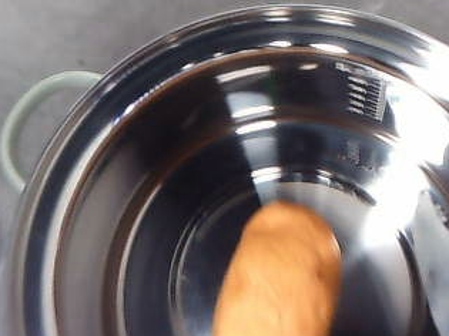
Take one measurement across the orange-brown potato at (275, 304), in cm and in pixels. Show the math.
Physical size ≈ 5.1 cm
Edges: (222, 289), (331, 321)
Size in the image = √((331 − 222)² + (321 − 289)²) = 114 px
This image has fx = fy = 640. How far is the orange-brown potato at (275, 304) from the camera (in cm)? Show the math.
Distance from the camera = focal length × physical size / size in the image = 640 × 5.1 / 114 = 28.6 cm
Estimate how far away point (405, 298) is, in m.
0.347
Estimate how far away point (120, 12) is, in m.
0.494
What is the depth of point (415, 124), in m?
0.309
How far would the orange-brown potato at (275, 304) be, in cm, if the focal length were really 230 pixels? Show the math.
Distance from the camera = focal length × physical size / size in the image = 230 × 5.1 / 114 = 10.3 cm
